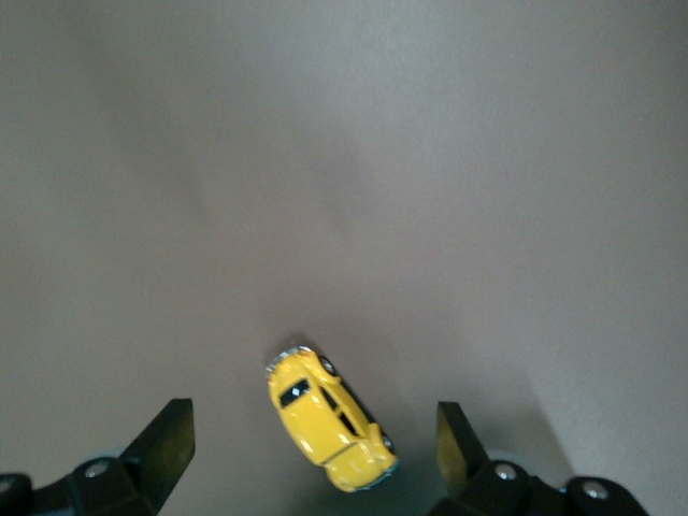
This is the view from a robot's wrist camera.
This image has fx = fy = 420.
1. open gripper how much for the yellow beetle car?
around 0.05 metres
